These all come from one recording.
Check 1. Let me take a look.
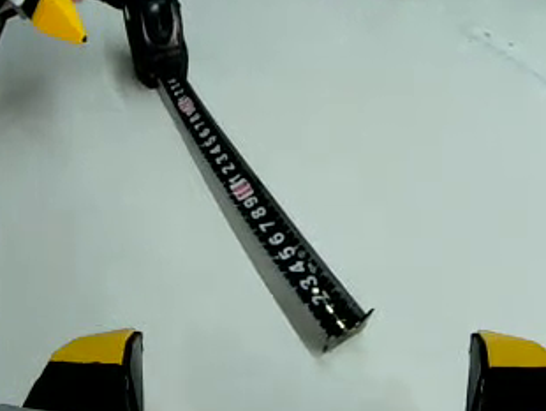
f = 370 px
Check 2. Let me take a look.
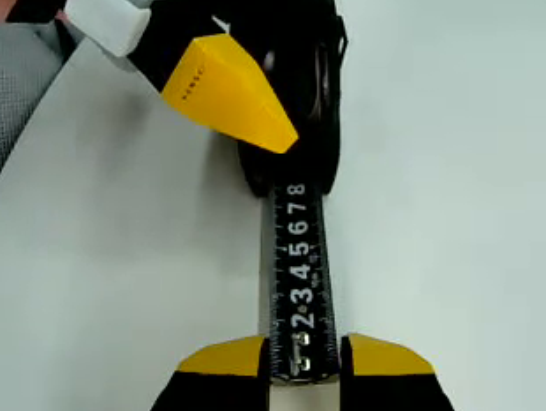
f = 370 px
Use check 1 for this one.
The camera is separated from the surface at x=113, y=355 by nine centimetres.
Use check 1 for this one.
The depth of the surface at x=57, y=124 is twenty-seven centimetres.
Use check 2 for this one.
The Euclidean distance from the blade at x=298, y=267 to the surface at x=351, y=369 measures five centimetres.
